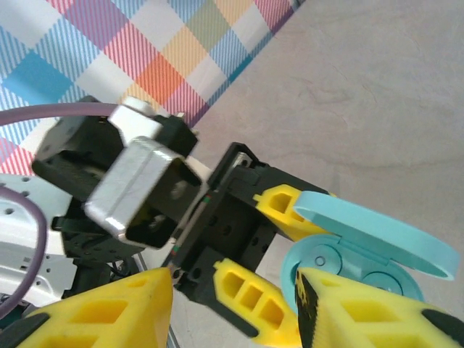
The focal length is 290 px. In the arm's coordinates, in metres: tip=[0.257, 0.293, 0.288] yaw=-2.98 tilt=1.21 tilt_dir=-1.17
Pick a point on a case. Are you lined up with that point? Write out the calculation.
Case: at (337, 264)
Where the gripper would land if lowered straight down: (296, 315)
Error right in the picture ~ 0.024 m
Error up in the picture ~ 0.015 m
Picture right, in the arm's axes = (cos(yaw), sin(yaw)) = (cos(-2.98), sin(-2.98)) = (-0.987, -0.161)
Picture up, in the arm's axes = (-sin(yaw), cos(yaw)) = (0.161, -0.987)
Move = error right * picture right + error up * picture up = 0.024 * (-0.987, -0.161) + 0.015 * (0.161, -0.987) = (-0.021, -0.019) m
New position = tip + move = (0.257, 0.293) + (-0.021, -0.019) = (0.236, 0.274) m
Distance to move = sqrt((-0.021)**2 + (-0.019)**2) = 0.028 m
Lined up (within 0.02 m)? 0.028 >= 0.02, so no
